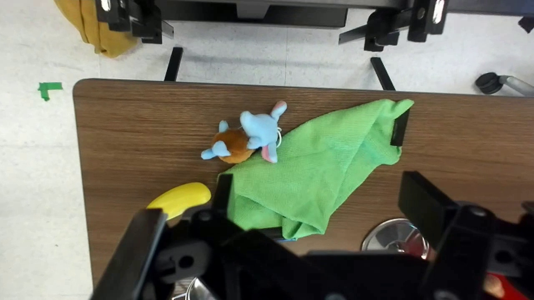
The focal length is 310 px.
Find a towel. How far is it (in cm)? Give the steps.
Location: (309, 166)
Endpoints: (299, 125), (346, 200)
Apparent size = √((346 − 299)² + (200 − 125)²) = 89 px
Actual size ≈ 11.4 cm
Distance from the camera = focal length × actual size ÷ apparent size = 310 × 11.4 ÷ 89 = 39.7 cm
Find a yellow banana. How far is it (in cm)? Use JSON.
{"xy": [183, 199], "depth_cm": 37.9}
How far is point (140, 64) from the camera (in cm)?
100.4
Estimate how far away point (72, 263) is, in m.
1.19
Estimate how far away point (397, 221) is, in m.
0.42
